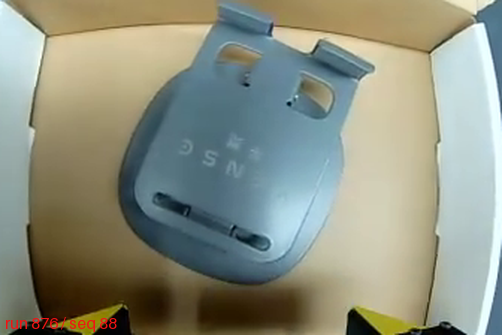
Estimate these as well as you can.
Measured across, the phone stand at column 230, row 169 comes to 0.077 m.
